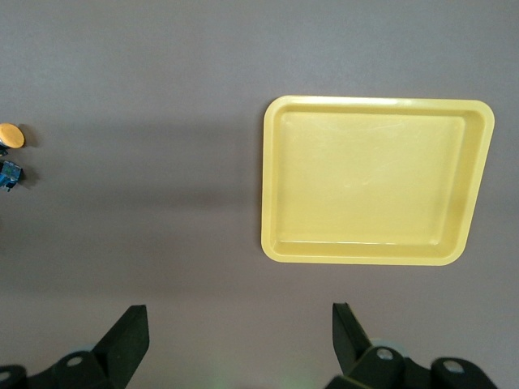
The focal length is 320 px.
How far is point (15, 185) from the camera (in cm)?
51.1
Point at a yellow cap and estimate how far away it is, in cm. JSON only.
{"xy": [9, 134], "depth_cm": 46.2}
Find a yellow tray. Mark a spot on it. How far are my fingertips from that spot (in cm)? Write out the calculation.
Where the fingertips would meet: pixel (240, 309), depth ~ 16.4 cm
Yellow tray: pixel (276, 178), depth ~ 49.7 cm
Ahead = object depth - fingertip depth = 49.7 - 16.4 = 33.3 cm
Right of the fingertips ~ 3.5 cm
Down from the fingertips ~ -8.7 cm
Total distance = sqrt(ahead**2 + right**2 + down**2) = sqrt(33.3**2 + 3.5**2 + (-8.7)**2) = 34.6 cm
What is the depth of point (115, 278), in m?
0.563
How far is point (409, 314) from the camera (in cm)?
57.6
